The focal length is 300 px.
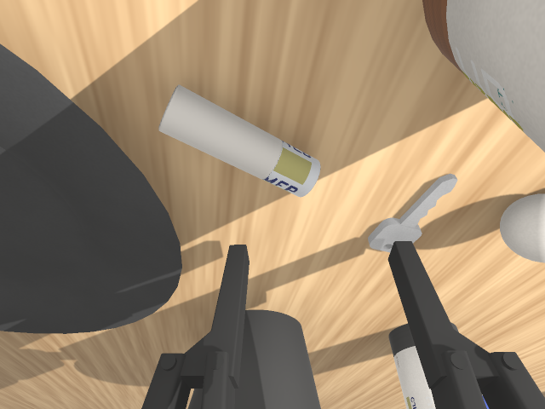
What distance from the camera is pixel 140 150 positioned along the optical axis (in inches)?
4.14

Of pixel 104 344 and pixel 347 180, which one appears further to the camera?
pixel 104 344

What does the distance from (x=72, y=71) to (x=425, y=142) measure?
0.366ft

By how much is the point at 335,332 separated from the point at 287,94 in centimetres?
18.6

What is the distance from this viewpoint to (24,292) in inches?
6.58

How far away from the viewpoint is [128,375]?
0.992 ft

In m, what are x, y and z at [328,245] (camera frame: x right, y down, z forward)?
(0.027, 0.020, 0.144)

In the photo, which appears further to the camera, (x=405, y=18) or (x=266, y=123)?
(x=266, y=123)

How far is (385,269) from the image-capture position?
159 mm

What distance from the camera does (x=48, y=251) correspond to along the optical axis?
0.143 meters

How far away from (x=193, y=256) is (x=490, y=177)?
0.436 feet

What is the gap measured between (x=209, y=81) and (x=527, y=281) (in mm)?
195

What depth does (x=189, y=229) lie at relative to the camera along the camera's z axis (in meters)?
0.136

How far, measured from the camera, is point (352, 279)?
0.166 metres

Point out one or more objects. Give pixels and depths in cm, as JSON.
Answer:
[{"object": "key", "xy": [410, 217], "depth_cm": 12.4}, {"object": "battery", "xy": [238, 142], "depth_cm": 8.7}, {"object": "cup", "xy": [272, 365], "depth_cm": 16.6}]

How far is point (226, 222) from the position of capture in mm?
133

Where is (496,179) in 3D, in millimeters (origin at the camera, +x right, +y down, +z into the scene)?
(84, -9, 113)

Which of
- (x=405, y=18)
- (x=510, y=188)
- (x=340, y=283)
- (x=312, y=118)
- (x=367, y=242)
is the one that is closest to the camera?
(x=405, y=18)
